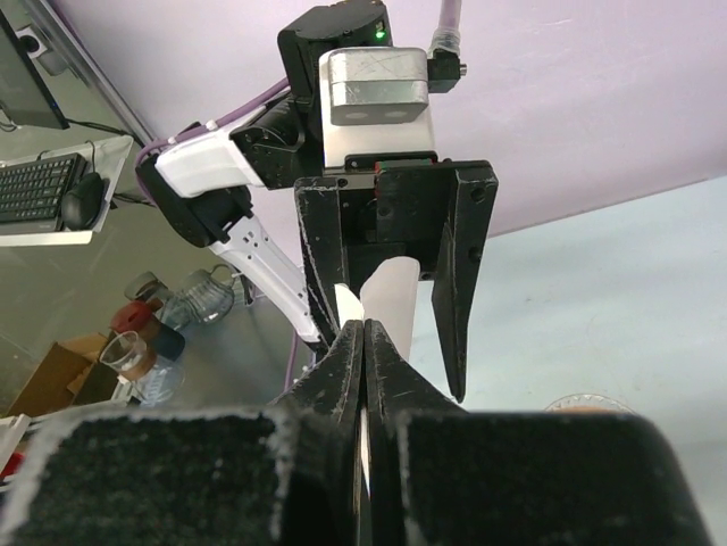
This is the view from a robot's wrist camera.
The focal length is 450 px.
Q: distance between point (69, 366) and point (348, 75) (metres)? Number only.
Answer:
1.475
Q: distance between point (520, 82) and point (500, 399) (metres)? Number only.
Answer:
0.505
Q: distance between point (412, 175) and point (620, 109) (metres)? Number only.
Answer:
0.700
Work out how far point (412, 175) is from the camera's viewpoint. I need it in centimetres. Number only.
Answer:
23.1
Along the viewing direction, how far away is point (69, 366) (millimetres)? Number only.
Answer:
1316
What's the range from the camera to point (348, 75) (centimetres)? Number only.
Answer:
19.2
